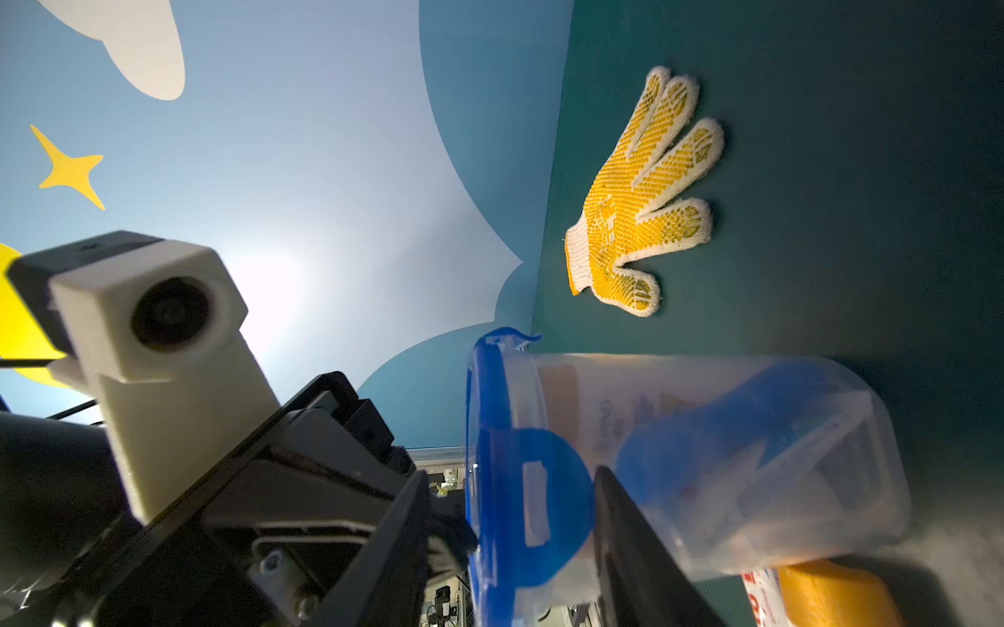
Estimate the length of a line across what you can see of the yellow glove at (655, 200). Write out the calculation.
Physical size ≈ 15.5 cm
Endpoints: (603, 303), (697, 121)
Apparent size = √((697 - 603)² + (303 - 121)²) = 205 px
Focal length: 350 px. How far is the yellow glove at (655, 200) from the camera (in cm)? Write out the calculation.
Distance from the camera = focal length · physical size / apparent size = 350 · 15.5 / 205 = 26.5 cm
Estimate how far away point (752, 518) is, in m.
0.107
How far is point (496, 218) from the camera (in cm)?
58.9
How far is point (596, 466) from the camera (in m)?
0.095
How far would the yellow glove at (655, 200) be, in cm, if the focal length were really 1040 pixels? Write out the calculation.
Distance from the camera = focal length · physical size / apparent size = 1040 · 15.5 / 205 = 78.6 cm
